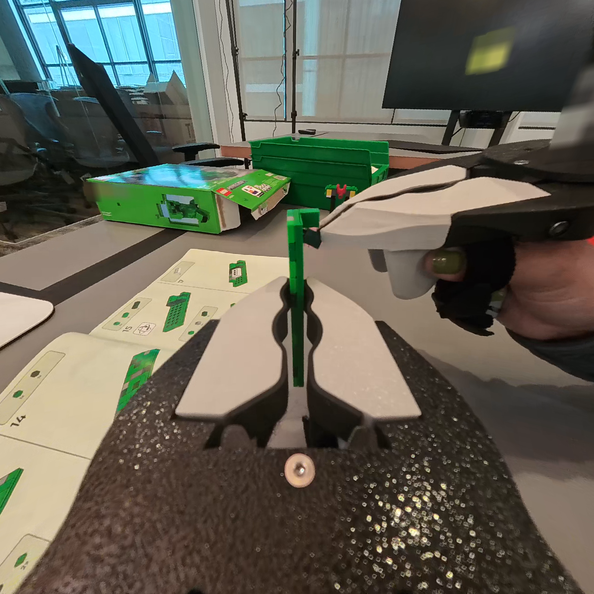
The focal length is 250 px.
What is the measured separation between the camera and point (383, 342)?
0.281 feet

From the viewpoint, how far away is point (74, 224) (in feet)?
7.541

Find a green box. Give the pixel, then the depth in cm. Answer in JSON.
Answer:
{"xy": [167, 199], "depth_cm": 43.7}

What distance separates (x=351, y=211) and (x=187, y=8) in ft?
15.542

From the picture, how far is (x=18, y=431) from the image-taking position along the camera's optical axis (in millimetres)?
166

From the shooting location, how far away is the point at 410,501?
4.5 cm

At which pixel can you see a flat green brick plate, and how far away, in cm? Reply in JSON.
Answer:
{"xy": [295, 289], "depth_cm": 11.6}

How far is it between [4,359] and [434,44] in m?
3.014

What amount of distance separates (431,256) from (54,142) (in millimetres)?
4002

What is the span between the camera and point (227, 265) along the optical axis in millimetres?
361

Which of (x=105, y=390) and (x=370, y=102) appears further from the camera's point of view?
(x=370, y=102)

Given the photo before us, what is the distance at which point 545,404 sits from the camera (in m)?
0.196

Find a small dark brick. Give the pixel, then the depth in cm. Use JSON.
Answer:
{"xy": [312, 238], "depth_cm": 12.6}

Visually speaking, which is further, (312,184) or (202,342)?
(312,184)

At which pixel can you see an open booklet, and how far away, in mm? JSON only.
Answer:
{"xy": [135, 315], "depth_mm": 268}

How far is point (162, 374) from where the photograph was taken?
73mm

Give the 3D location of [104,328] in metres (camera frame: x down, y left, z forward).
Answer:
(0.032, 0.194, 0.251)

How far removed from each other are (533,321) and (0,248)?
293.2 centimetres

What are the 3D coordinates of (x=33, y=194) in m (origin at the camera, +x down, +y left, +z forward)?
(-0.882, 2.274, 2.149)

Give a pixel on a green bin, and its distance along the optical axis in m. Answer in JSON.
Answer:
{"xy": [318, 164], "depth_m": 0.527}

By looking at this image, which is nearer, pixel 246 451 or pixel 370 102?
pixel 246 451

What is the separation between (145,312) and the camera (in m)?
0.272
